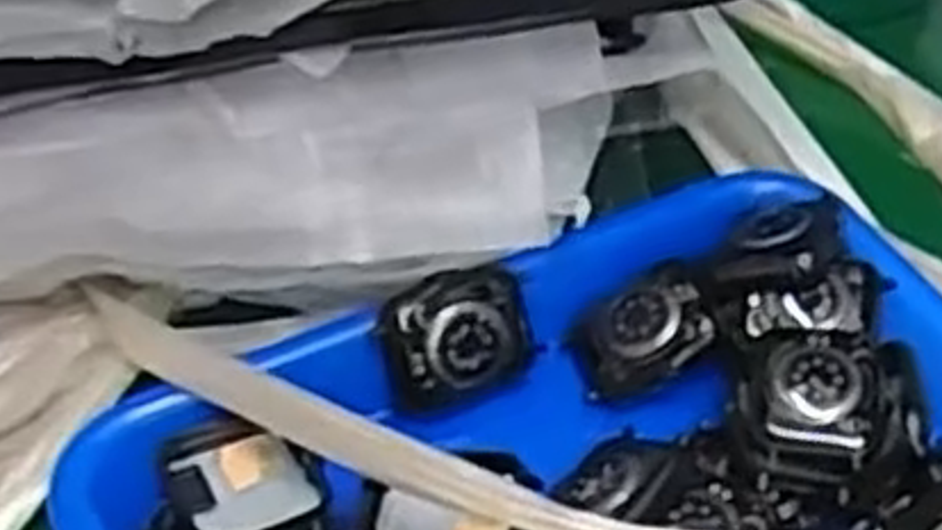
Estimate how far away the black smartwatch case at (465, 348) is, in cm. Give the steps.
Opposite edges: (383, 357), (528, 320)
True size ~ 4.3 cm
Apparent size = sqrt((528 - 383)**2 + (357 - 320)**2) = 150 px
Focal length ~ 1550 px
Depth = focal length * true size / apparent size = 1550 * 4.3 / 150 = 44.4 cm
